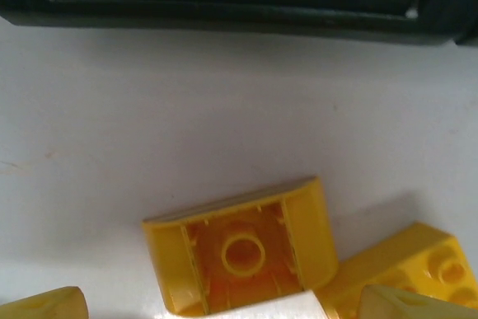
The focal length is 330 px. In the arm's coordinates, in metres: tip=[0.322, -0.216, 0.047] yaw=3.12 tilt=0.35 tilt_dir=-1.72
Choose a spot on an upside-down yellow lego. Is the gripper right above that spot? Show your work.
Upside-down yellow lego: at (240, 249)
Spot straight below the gripper: (220, 293)
Error right in the picture ≈ 0.007 m
Error up in the picture ≈ 0.013 m
Picture right, in the arm's axes = (cos(yaw), sin(yaw)) = (cos(3.12), sin(3.12)) = (-1.000, 0.022)
Picture up, in the arm's axes = (-sin(yaw), cos(yaw)) = (-0.022, -1.000)
Move = error right × picture right + error up × picture up = 0.007 × (-1.000, 0.022) + 0.013 × (-0.022, -1.000) = (-0.007, -0.013) m
Target = tip + move = (0.322, -0.216) + (-0.007, -0.013) = (0.315, -0.229) m
Length of the move = √((-0.007)² + (-0.013)²) = 0.015 m
Lined up (within 0.02 m)? 0.015 < 0.02, so yes
